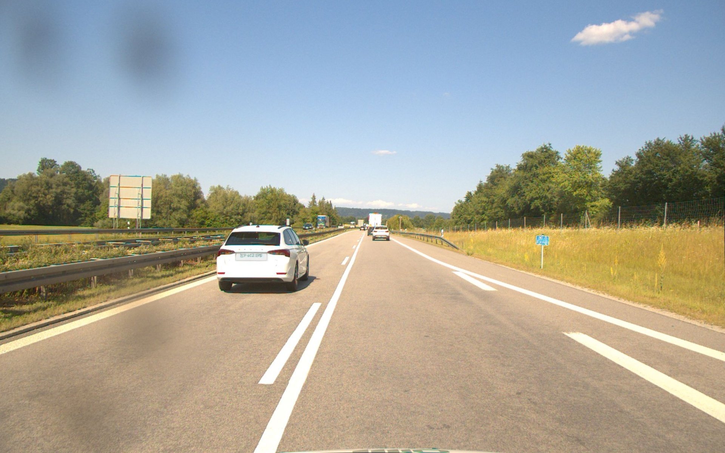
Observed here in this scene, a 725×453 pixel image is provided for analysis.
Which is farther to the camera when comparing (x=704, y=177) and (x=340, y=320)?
(x=704, y=177)

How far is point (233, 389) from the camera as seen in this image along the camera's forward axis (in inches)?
226

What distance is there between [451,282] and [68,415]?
12.7 m

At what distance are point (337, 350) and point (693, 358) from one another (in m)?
4.26

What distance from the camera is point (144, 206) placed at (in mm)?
57093

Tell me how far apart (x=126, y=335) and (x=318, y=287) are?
22.8 ft

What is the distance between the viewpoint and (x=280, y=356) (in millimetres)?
7173

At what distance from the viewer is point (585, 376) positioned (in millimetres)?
6316

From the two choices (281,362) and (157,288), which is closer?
(281,362)

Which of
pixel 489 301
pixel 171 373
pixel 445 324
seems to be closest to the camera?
pixel 171 373

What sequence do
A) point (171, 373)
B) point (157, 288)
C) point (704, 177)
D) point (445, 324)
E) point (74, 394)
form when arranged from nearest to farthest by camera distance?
point (74, 394) < point (171, 373) < point (445, 324) < point (157, 288) < point (704, 177)

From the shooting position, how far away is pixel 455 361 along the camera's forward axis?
6.94 meters

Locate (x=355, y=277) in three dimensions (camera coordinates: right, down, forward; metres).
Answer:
(-0.39, 1.53, 17.89)

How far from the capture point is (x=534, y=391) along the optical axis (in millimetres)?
5752

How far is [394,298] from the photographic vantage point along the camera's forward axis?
1282 centimetres

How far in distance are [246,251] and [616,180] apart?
68335 millimetres

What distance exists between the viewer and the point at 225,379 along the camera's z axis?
6.05 m

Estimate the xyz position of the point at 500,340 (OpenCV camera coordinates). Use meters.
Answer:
(1.79, 1.52, 8.27)

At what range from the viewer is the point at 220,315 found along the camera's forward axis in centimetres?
1029

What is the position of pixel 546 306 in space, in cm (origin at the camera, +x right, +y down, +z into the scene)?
(346, 154, 1183)

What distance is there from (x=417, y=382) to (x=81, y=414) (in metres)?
3.01

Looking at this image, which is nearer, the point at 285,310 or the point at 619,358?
the point at 619,358

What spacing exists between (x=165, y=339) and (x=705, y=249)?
1813 centimetres
